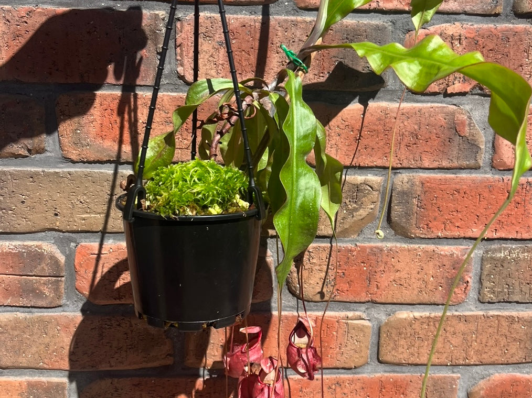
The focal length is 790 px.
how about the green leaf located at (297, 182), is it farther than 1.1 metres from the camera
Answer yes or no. No
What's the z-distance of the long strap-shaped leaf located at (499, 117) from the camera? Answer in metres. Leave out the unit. 0.684
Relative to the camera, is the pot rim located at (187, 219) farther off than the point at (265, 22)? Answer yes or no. No
